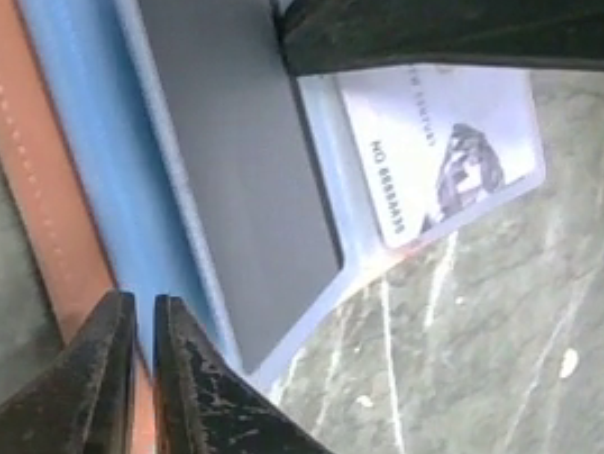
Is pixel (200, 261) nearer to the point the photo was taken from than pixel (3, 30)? no
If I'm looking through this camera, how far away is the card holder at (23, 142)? approximately 158 mm
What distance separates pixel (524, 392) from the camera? approximately 300 mm
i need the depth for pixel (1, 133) approximately 157 mm
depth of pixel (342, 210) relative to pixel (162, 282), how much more approximately 38 mm
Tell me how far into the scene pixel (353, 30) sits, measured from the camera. approximately 187 mm
